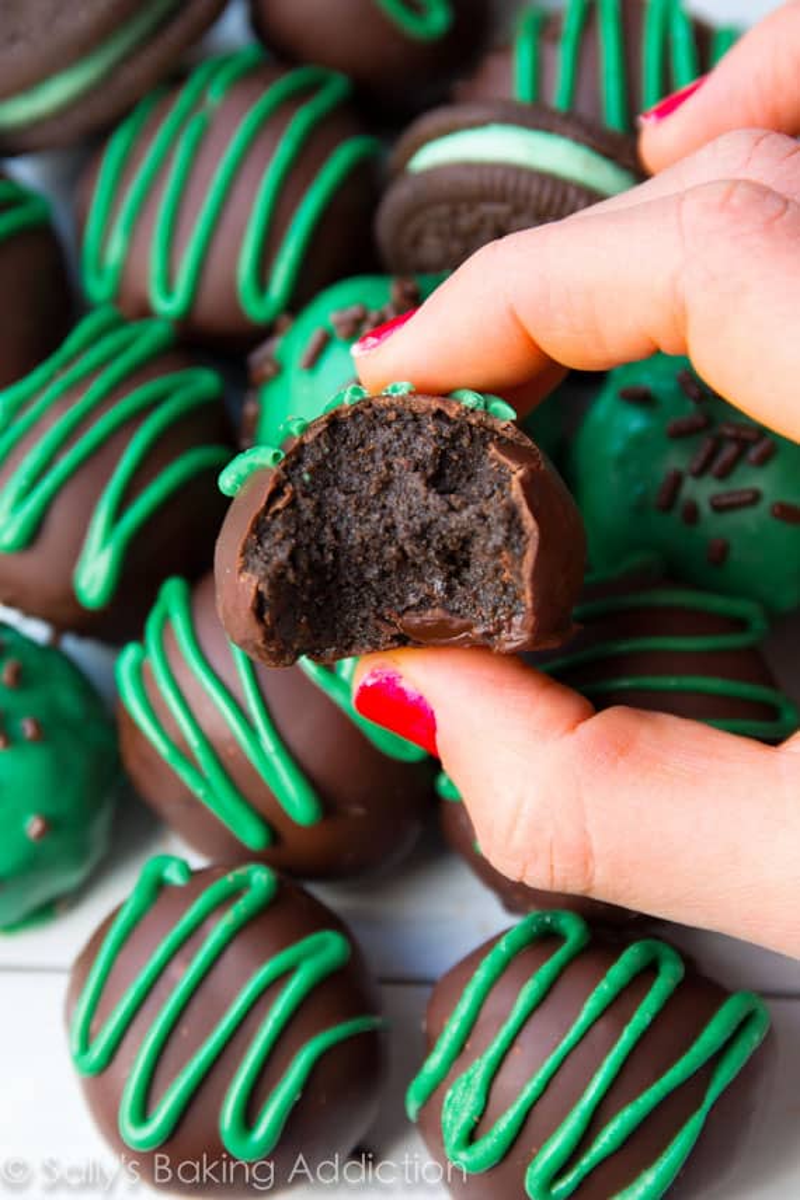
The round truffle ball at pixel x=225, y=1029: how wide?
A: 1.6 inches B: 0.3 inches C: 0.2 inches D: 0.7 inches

A

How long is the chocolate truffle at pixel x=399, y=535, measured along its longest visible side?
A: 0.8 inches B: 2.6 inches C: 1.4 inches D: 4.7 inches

C

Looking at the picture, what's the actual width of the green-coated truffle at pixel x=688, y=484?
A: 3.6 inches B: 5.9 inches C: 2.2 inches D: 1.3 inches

D

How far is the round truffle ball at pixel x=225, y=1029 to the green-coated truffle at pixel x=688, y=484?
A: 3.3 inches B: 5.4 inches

A

